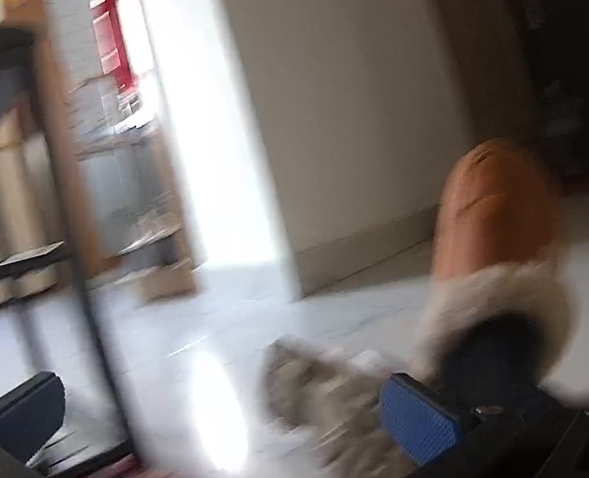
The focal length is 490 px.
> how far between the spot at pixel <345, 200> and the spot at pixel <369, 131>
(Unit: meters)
About 0.29 meters.
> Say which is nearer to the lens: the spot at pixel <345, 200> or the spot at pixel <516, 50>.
the spot at pixel <345, 200>
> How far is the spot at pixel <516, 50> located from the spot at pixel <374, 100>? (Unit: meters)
Roughly 1.27 meters.
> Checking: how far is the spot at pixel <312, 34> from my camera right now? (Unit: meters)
1.42 meters.
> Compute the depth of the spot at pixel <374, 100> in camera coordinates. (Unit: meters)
Somewhere near 1.65 meters.
